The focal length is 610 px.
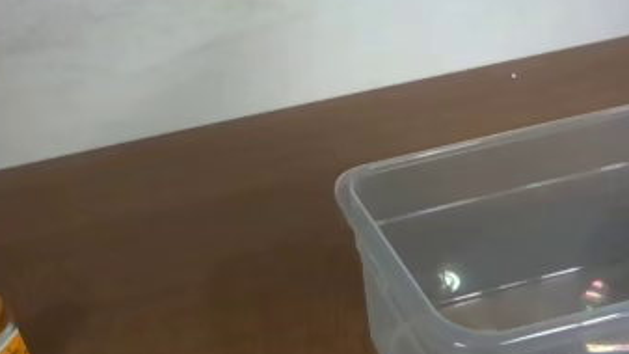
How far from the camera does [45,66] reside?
21.40 inches

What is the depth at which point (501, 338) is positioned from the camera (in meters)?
0.204

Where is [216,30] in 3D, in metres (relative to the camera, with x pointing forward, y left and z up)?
(0.578, 0.096, 0.141)

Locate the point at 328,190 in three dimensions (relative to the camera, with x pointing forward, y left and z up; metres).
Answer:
(0.483, -0.009, -0.011)

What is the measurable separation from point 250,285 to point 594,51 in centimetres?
50.1

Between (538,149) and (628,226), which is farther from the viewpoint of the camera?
(628,226)

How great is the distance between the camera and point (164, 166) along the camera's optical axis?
0.546 m

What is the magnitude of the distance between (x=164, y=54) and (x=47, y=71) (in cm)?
11.2

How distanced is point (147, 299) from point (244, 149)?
0.207m

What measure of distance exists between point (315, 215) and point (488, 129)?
7.55 inches

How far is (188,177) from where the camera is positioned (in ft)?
1.718

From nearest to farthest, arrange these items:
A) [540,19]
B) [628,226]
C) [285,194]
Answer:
1. [628,226]
2. [285,194]
3. [540,19]

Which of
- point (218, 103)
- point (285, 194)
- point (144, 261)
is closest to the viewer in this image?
point (144, 261)

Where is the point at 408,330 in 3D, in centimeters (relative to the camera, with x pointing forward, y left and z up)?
(22.5, -3.3, -5.6)

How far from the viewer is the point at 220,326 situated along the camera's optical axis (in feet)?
1.171

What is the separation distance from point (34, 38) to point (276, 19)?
0.749ft

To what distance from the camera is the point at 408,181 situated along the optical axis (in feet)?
1.023

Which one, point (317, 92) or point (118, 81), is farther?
point (317, 92)

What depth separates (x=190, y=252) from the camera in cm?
42.4

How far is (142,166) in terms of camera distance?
551mm

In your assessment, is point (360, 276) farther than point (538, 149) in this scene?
Yes

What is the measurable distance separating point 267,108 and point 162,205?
188 millimetres

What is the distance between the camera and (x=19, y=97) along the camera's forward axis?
54.8 centimetres
